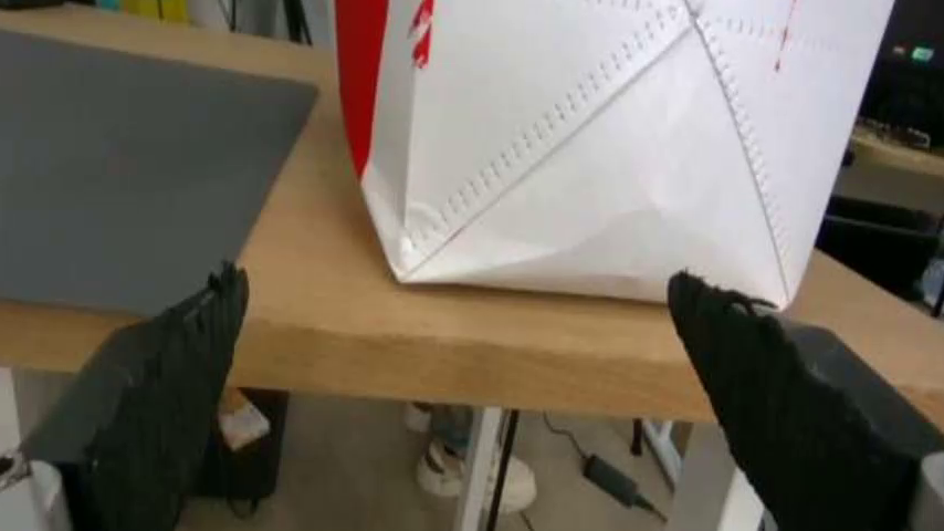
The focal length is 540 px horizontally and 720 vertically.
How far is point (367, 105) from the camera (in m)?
0.23
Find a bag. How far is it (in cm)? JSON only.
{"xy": [597, 91], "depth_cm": 20.4}
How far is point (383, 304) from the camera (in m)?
0.20
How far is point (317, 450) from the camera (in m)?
1.32
